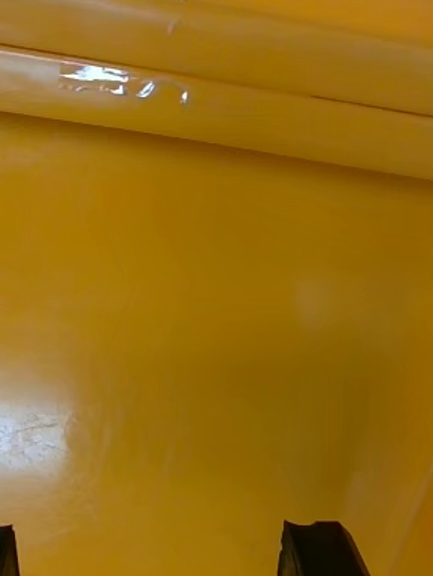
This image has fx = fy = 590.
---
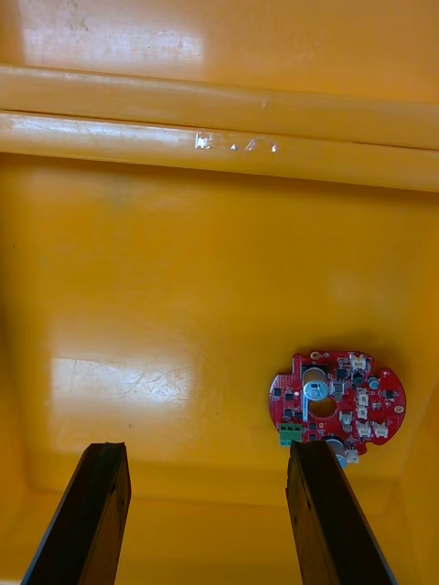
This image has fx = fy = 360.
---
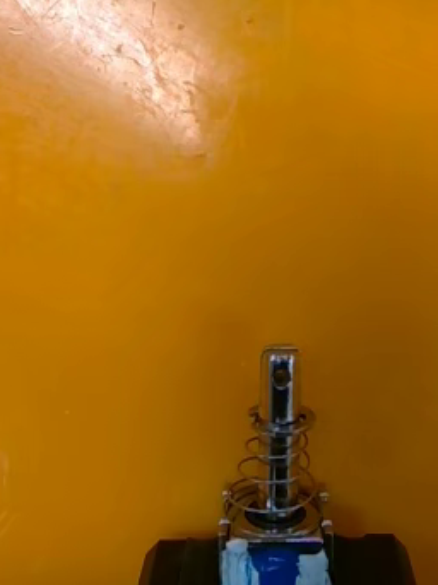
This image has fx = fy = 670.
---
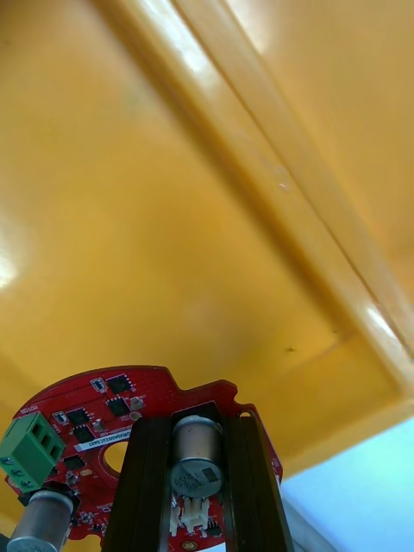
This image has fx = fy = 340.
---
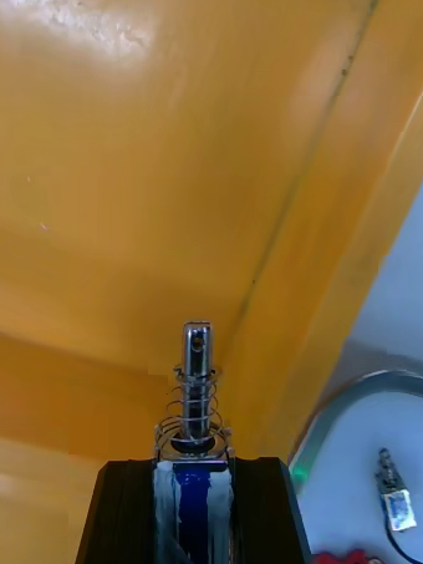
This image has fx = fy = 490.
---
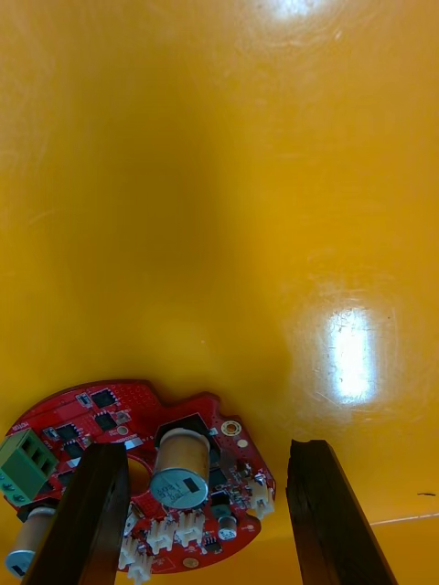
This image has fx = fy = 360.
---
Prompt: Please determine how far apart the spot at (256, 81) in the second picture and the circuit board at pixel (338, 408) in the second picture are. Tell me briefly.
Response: Estimated: 21.2 centimeters.

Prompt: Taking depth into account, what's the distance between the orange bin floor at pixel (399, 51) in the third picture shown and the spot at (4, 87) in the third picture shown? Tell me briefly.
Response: About 5.6 centimeters apart.

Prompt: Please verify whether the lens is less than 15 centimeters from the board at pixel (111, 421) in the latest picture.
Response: yes

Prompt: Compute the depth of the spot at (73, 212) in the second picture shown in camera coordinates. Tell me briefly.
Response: Estimated at 21.2 centimeters.

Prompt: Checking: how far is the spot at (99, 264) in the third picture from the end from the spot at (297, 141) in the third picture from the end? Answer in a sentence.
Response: It comes to 15.1 centimeters.

